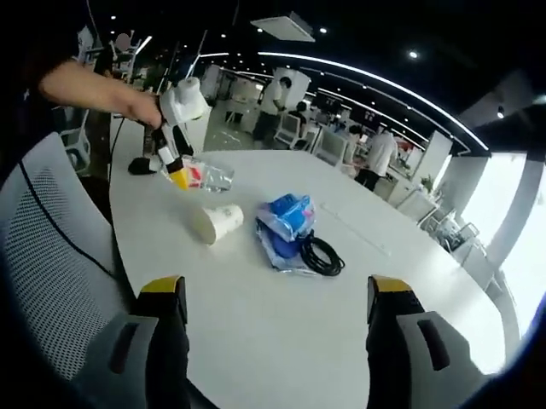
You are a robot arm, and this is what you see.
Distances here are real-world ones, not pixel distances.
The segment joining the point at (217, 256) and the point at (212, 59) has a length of 21.6 ft.
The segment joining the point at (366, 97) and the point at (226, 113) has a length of 14.0 ft.
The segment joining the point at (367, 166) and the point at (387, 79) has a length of 7.7 ft.
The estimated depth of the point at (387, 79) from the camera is 8.7 ft.
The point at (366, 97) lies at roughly 14.5 ft from the camera.
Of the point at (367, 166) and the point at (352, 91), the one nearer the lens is the point at (367, 166).
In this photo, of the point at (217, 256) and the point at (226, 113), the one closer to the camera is the point at (217, 256).
